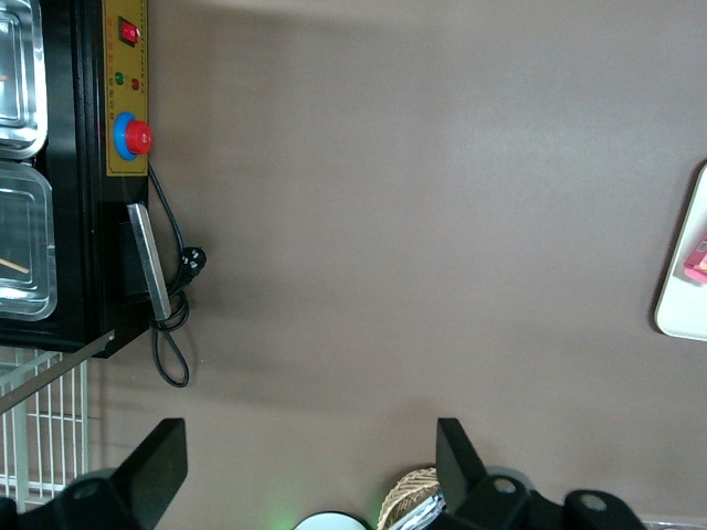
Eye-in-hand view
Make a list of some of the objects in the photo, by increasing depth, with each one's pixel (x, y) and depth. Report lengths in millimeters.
1. black electric machine: [75, 135]; 456 mm
2. clear plastic container: [28, 268]; 485 mm
3. white tray: [681, 310]; 602 mm
4. wicker basket: [417, 486]; 649 mm
5. white wire basket: [44, 437]; 701 mm

